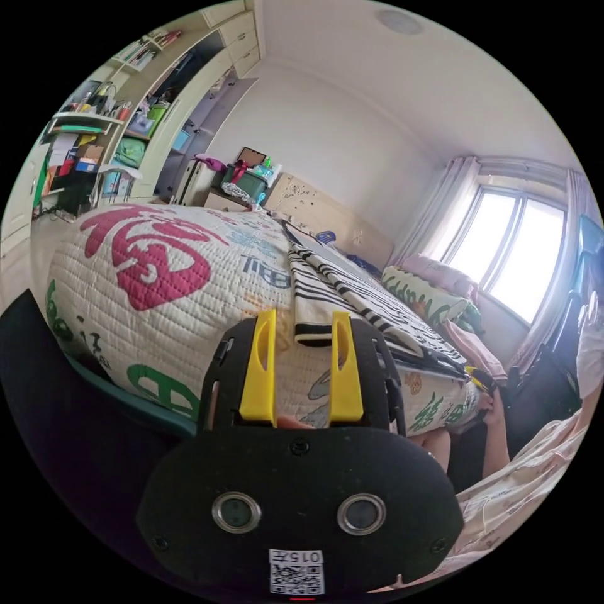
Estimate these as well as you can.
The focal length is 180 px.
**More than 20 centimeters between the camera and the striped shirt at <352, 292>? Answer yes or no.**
Yes.

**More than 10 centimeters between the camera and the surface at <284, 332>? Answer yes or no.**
Yes.

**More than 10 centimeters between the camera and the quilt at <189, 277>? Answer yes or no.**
Yes.

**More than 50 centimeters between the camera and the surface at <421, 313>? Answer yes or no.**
Yes.

